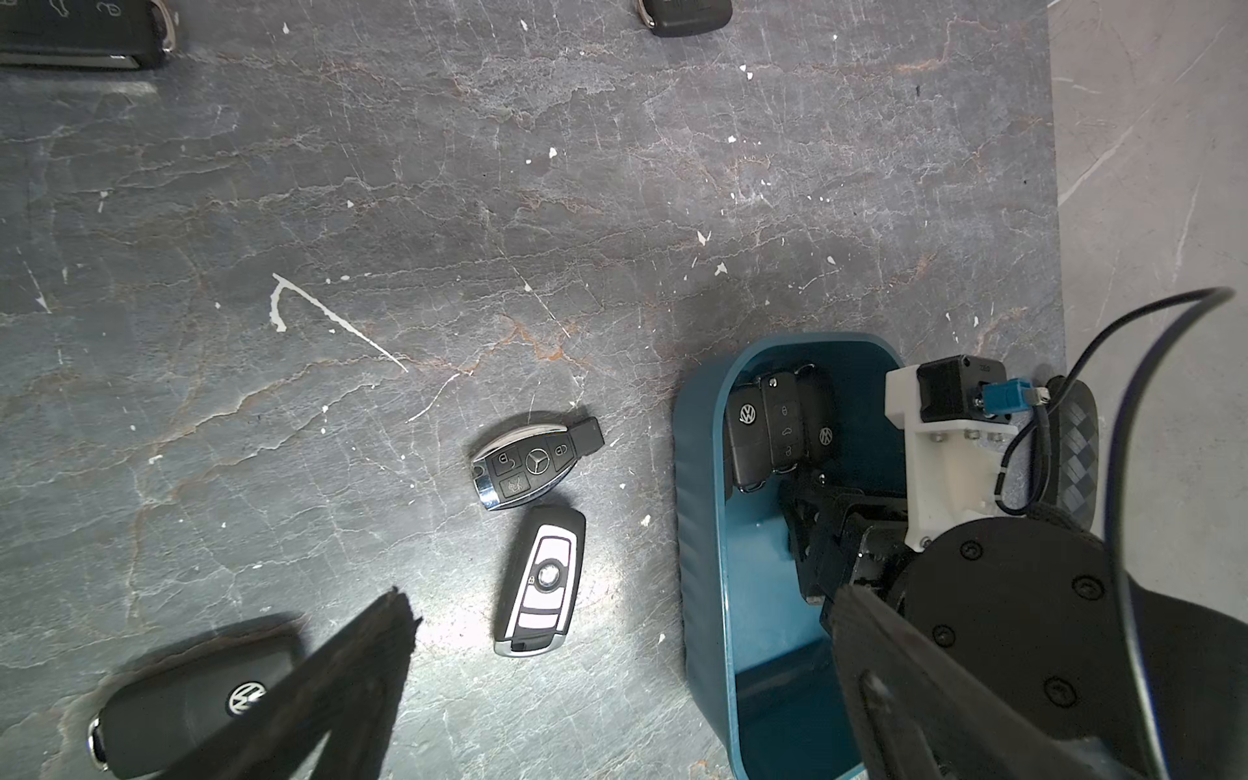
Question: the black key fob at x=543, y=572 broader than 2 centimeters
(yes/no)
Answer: Yes

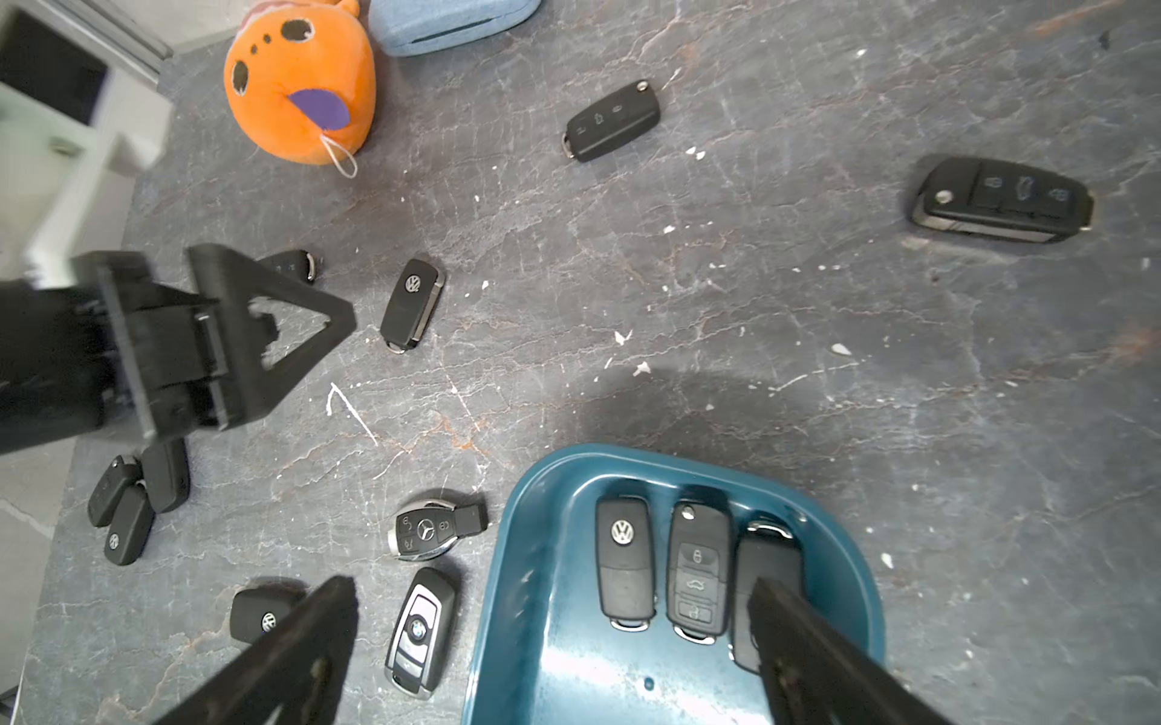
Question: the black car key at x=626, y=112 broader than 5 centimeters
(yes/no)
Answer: No

